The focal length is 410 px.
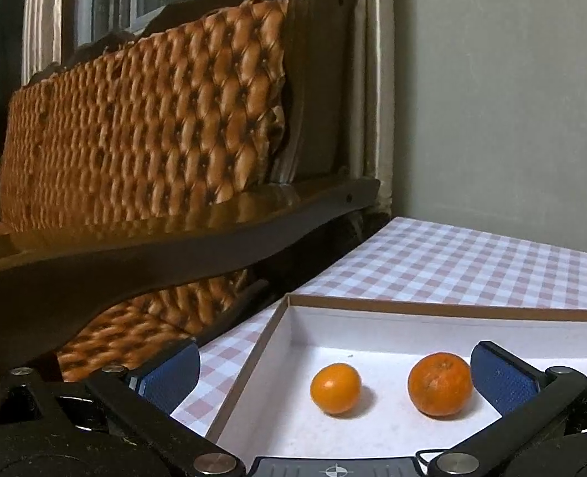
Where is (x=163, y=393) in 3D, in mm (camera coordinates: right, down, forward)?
(-38, 43, 108)

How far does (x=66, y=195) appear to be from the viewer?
3.055ft

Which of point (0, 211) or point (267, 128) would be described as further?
point (0, 211)

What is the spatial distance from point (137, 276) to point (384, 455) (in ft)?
0.722

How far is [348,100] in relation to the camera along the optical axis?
61.4 cm

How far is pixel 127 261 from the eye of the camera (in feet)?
0.975

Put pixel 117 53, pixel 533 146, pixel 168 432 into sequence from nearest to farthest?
pixel 168 432, pixel 533 146, pixel 117 53

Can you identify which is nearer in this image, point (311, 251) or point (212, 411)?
point (212, 411)

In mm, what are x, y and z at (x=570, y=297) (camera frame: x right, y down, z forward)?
(288, 63, 361)

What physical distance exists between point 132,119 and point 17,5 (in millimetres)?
1503

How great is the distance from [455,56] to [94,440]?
64.7 cm

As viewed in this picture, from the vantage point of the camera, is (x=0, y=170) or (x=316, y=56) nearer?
(x=316, y=56)

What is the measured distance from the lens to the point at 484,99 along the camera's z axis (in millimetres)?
546

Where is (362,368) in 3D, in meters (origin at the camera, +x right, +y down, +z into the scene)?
(0.049, 0.094, 0.287)

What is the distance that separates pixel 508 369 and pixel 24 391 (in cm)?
13.0

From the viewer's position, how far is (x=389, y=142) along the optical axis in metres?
0.625

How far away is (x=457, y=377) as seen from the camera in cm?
22.3

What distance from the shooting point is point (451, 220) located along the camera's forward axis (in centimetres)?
63.6

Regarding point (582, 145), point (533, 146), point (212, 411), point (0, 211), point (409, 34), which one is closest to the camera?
point (212, 411)

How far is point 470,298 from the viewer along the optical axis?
380 millimetres

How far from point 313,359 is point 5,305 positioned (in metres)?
0.223

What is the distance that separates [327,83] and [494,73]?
9.86 inches

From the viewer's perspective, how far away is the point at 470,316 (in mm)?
276
